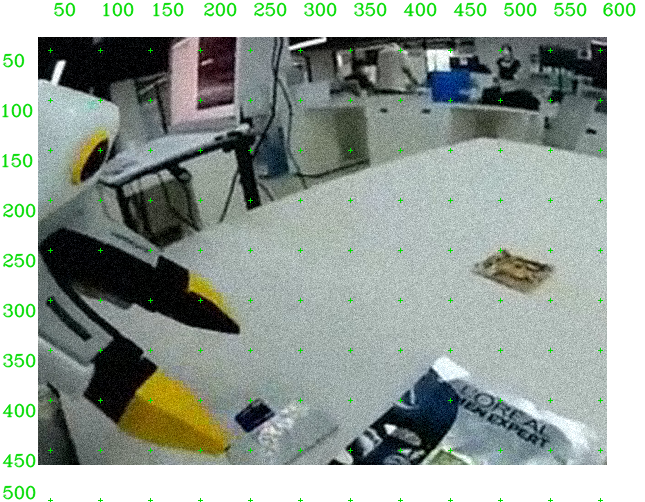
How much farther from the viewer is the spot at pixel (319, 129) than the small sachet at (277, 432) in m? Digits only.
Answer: 3.499
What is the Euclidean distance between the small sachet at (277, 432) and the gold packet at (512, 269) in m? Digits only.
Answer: 0.272
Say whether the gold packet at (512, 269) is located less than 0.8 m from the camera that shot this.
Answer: yep
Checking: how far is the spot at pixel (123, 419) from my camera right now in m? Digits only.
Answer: 0.130
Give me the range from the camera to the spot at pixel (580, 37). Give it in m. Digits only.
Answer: 3.662
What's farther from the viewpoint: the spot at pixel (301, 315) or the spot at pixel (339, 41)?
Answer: spot at pixel (339, 41)
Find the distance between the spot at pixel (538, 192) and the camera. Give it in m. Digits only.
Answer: 0.574
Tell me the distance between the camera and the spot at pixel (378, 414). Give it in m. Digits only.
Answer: 0.217
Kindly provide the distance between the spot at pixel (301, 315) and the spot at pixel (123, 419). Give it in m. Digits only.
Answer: 0.211
